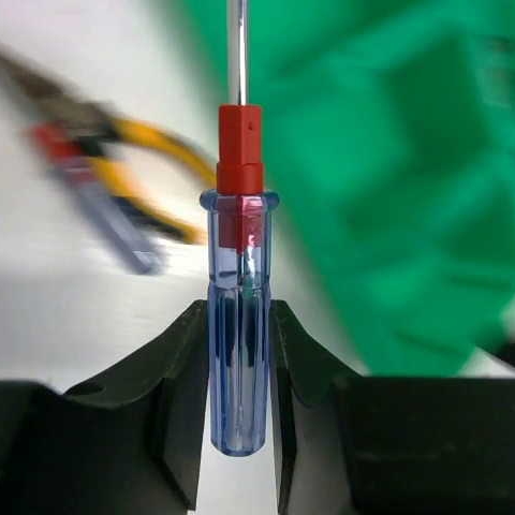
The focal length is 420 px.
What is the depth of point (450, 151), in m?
0.355
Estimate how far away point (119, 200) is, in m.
0.245
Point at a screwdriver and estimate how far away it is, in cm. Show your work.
Location: (238, 206)
Edges: (208, 228), (270, 228)
Size in the image = 270 - 208 = 62 px
True size ~ 1.9 cm
Depth = focal length * true size / size in the image = 420 * 1.9 / 62 = 12.9 cm
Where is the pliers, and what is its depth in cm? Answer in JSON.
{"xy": [88, 126], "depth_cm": 23.4}
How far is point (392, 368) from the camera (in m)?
0.330
